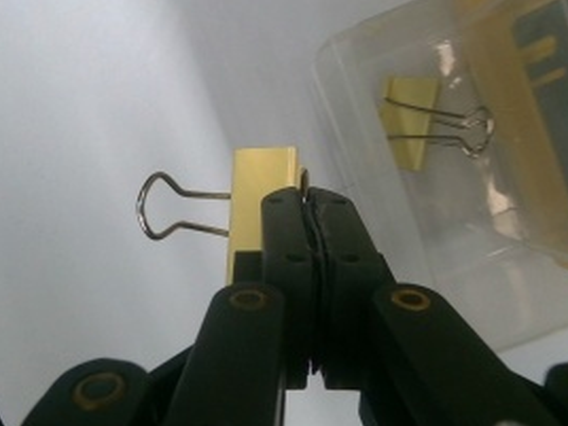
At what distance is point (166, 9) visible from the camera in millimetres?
240

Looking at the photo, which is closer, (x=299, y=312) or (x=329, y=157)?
(x=299, y=312)

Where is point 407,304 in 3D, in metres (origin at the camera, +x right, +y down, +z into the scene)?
(0.020, 0.015, 0.076)

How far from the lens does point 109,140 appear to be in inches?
9.68

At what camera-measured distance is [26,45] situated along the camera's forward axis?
9.38 inches

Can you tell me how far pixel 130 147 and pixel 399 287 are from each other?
0.669 feet

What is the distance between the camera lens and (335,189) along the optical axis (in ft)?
0.834

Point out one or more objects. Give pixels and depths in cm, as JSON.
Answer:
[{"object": "yellow binder clip", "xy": [249, 196], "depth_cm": 12.5}, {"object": "drawer", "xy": [494, 172], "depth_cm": 25.6}]

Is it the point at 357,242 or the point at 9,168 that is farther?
the point at 9,168

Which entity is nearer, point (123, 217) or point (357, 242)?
point (357, 242)

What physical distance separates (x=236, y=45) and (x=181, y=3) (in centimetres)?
3.6

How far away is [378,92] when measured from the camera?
9.82 inches

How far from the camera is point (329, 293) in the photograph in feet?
0.271

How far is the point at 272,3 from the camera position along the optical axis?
0.795 feet

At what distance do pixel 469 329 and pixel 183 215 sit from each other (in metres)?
0.203

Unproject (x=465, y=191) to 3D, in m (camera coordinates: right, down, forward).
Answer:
(0.099, -0.012, 0.257)

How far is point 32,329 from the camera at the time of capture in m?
0.255

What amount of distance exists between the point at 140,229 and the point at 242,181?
0.470 ft
